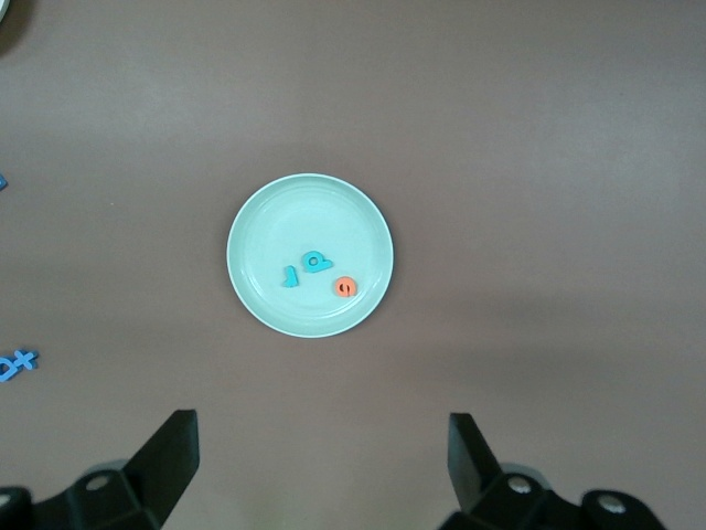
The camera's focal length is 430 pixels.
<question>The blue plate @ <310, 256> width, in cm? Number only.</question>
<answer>19.7</answer>
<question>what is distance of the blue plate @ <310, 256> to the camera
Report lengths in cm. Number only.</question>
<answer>52.4</answer>
